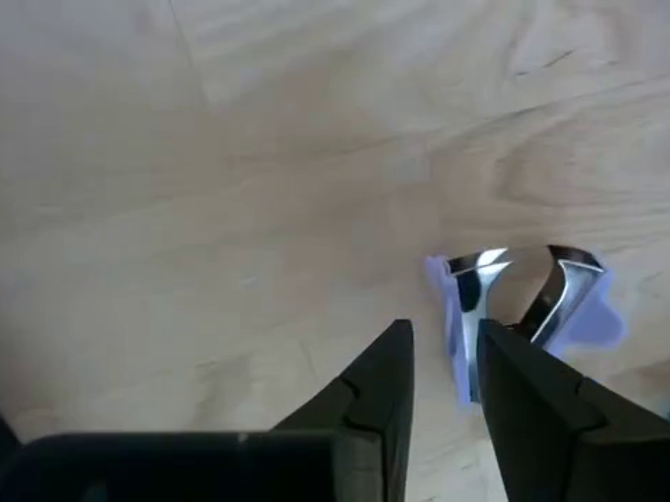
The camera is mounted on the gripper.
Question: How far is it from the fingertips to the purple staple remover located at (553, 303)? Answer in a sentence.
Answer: The purple staple remover located at (553, 303) sits 4.6 cm from the gripper's fingertips.

